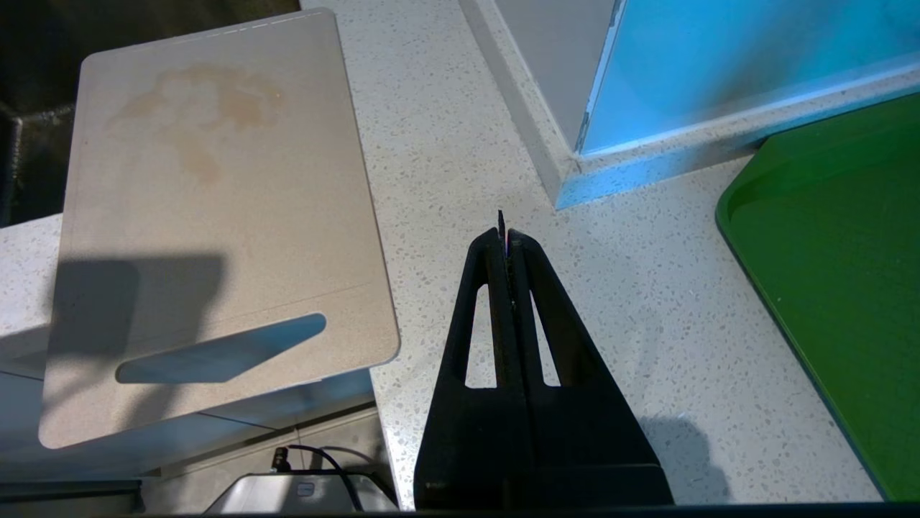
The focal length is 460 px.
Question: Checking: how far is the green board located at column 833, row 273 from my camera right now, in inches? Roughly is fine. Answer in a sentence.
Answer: From the lens, the green board located at column 833, row 273 is about 14 in away.

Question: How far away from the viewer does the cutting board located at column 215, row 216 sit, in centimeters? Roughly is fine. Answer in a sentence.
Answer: Looking through the camera, the cutting board located at column 215, row 216 is about 38 cm away.

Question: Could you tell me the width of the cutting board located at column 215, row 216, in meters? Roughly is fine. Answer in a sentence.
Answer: From the image, the width of the cutting board located at column 215, row 216 is estimated at 0.26 m.

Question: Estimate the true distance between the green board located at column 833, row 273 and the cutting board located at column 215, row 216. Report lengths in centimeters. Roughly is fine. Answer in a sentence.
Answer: The distance of the green board located at column 833, row 273 from the cutting board located at column 215, row 216 is about 49 cm.

